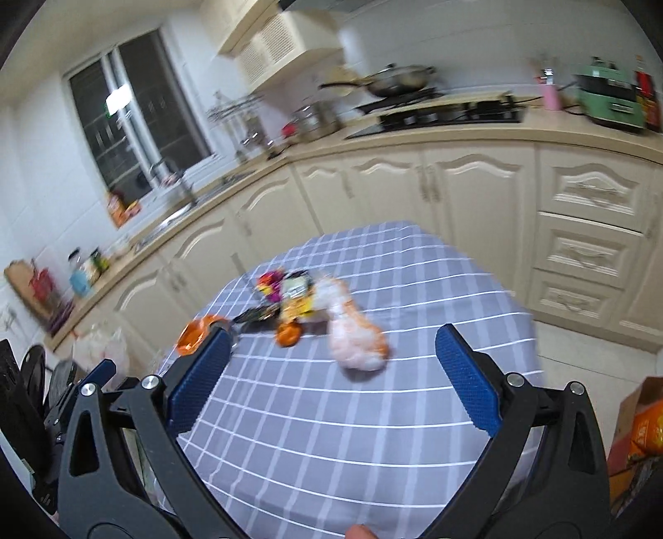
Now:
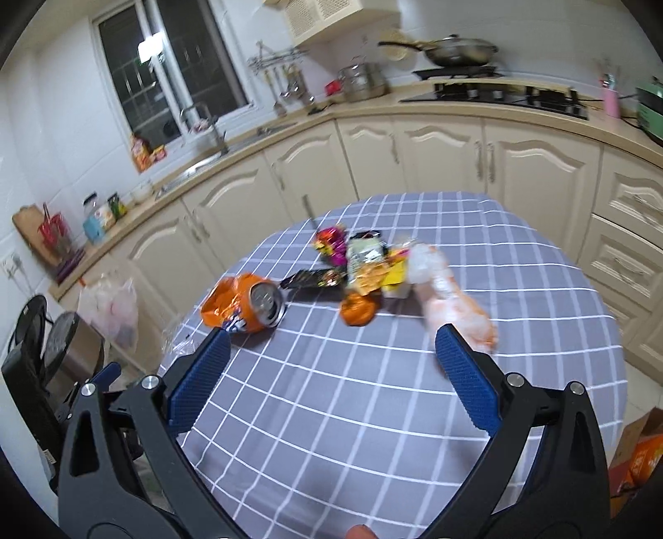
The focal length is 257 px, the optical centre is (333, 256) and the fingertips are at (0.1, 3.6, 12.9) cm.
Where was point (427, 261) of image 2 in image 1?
[325, 291]
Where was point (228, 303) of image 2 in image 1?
[196, 339]
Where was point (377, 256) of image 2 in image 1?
[302, 291]
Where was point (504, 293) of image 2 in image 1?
[406, 308]
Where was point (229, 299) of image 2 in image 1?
[197, 336]
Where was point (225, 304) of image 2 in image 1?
[194, 340]
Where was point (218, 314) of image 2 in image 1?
[190, 348]
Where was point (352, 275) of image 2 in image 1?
[282, 308]
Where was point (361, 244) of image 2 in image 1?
[291, 282]
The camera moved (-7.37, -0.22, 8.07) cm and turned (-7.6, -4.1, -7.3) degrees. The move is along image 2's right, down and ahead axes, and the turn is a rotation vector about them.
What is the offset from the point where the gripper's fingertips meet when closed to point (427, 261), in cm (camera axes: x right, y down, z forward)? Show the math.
Match in image 1: (325, 291)
Lens distortion: small
With the camera's turn undone = (325, 291) rotated by (7.6, 4.1, 7.3) degrees = (341, 257)
Disparity in x = 341 − 427 = -86 px
Pixels from centre = 341 − 333 = 8 px
Depth = (focal length × move right − pixels from centre × move ahead) / disparity = (257 × (-7.37) − 8 × 8.07) / (-86) = (-1894.09 − 64.56) / (-86) = -1958.65 / (-86) = 22.8 cm
Right of the camera ≈ 8.8 cm
Down from the camera ≈ 0.4 cm
Offset = (right, down, depth) − fingertips = (8.8, 0.4, 22.8) − (0.1, 3.6, 12.9) = (8.7, -3.2, 9.9) cm
If I closed now, would that point be between the fingertips? no
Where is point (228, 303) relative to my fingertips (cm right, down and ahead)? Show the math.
Match in image 1: (196, 339)
Lens distortion: too large to triangulate
Depth by eye ≈ 30.3 cm
Right of the camera ≈ -13.4 cm
Down from the camera ≈ 6.0 cm
Offset = (right, down, depth) − fingertips = (-13.4, 6.0, 30.3) − (0.1, 3.6, 12.9) = (-13.5, 2.4, 17.4) cm
If I closed now, would that point be between the fingertips? no
